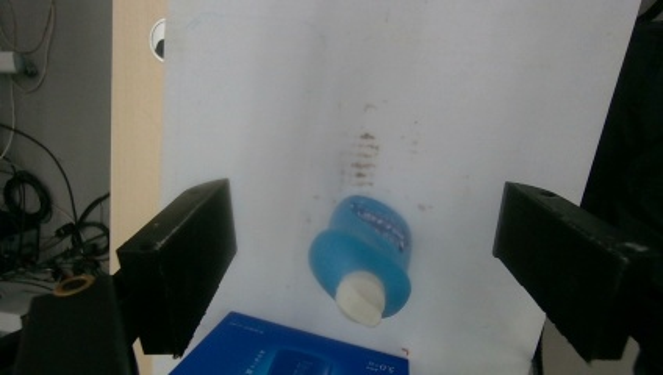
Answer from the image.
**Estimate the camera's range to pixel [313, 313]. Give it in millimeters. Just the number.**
441

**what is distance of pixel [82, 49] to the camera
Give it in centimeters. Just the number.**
113.1

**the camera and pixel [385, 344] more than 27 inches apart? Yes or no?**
no

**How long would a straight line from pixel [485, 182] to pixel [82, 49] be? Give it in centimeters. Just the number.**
134.2

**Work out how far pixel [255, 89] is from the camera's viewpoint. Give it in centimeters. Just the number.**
40.7

